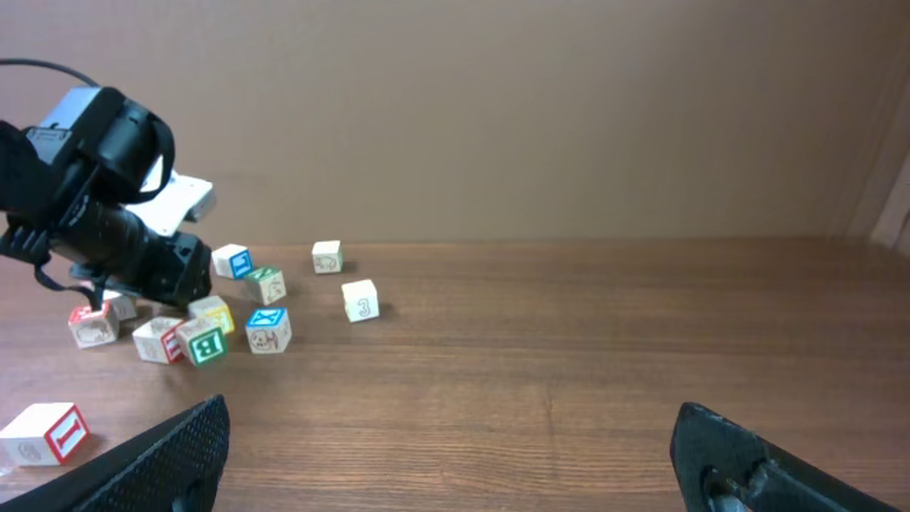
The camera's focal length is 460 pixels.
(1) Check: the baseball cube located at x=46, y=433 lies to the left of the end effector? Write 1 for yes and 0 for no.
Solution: 1
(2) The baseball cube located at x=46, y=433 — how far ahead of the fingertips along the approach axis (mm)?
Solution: 150 millimeters
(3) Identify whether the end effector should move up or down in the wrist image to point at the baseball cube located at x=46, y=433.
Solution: down
